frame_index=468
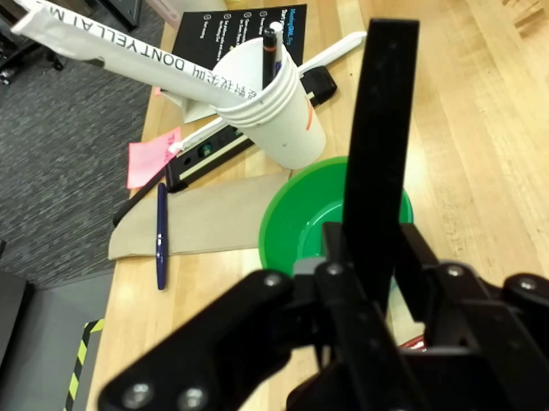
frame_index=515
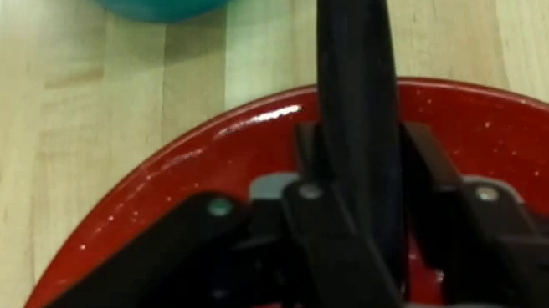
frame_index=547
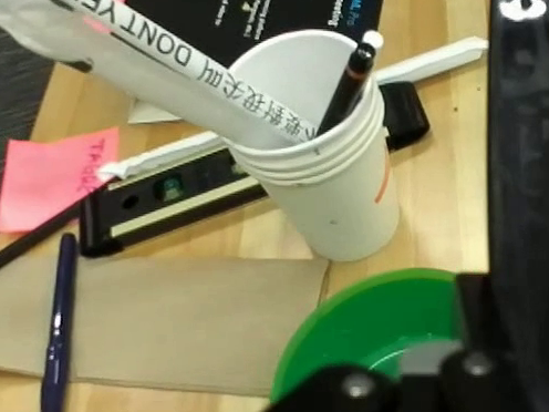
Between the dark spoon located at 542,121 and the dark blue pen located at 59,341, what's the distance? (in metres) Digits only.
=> 0.38
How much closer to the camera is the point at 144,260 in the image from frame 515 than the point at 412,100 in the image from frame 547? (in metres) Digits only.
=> 0.39
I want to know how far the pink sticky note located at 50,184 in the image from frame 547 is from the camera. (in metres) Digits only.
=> 0.57
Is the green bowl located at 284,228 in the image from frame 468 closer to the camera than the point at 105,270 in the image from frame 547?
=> yes
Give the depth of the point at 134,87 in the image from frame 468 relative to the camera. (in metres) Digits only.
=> 2.96
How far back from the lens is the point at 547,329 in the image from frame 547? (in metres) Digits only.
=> 0.14
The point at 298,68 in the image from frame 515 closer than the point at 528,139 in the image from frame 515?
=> no
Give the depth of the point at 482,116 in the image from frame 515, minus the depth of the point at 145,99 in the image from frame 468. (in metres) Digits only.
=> -2.59
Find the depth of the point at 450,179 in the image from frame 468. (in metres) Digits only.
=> 0.34
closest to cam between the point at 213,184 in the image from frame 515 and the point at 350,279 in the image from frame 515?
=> point at 350,279 in the image from frame 515
